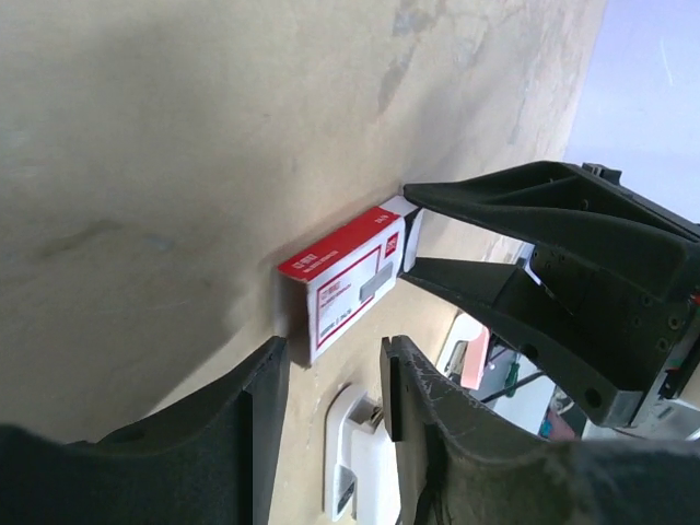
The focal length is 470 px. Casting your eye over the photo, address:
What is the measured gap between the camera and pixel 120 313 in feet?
0.368

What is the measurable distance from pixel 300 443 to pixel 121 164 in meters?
0.169

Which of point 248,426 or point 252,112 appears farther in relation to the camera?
point 252,112

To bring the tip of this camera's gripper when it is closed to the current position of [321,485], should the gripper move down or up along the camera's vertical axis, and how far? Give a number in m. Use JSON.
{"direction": "down", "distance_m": 0.104}

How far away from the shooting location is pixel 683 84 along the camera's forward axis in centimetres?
59.1

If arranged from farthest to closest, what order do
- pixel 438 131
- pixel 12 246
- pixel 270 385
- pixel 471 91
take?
pixel 471 91, pixel 438 131, pixel 270 385, pixel 12 246

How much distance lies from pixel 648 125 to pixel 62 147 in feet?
2.459

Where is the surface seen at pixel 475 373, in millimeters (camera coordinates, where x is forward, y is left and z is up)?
(429, -116, -103)

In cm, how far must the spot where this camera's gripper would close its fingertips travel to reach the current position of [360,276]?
4.4

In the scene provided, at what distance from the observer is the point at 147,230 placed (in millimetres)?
111

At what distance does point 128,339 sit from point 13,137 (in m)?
0.054

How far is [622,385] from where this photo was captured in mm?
176

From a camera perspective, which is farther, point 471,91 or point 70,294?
point 471,91

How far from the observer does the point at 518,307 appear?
0.216m

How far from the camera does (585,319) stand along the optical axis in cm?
20.6

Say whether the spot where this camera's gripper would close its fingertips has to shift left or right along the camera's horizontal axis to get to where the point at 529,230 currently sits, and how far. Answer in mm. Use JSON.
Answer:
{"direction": "right", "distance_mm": 77}

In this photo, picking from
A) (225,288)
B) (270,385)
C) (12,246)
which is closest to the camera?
(12,246)

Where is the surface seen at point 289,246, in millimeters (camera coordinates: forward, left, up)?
(164, 21, 5)

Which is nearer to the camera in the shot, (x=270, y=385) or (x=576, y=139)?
(x=270, y=385)

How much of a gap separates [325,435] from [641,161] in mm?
663

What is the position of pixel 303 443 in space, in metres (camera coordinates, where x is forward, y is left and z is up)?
(0.231, 0.023, -0.089)

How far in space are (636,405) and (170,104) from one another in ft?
0.627

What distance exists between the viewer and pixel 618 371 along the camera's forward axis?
183mm

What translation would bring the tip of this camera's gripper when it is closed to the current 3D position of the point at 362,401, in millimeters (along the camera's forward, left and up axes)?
(100, -9, -47)

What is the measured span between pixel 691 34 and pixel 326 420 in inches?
25.33

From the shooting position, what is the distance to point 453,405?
0.089 m

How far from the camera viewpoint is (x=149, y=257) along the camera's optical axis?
0.375ft
